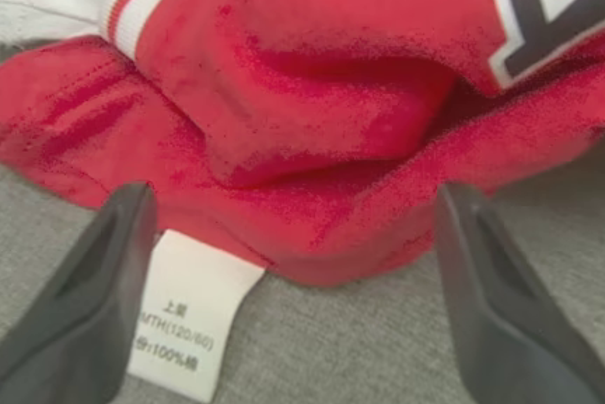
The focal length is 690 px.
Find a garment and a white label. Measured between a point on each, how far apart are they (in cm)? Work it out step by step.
Garment: pixel (332, 35), depth ≈ 12.3 cm
White label: pixel (196, 288), depth ≈ 14.8 cm
Gap in the image plane ≈ 5.7 cm
Depth gap = 14.8 - 12.3 = 2.5 cm
Total distance = sqrt(gap in the image plane^2 + depth gap^2) = sqrt(5.7^2 + 2.5^2) = 6.2 cm
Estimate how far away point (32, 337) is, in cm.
7.6
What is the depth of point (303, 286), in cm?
14.7
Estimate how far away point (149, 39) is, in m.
0.158
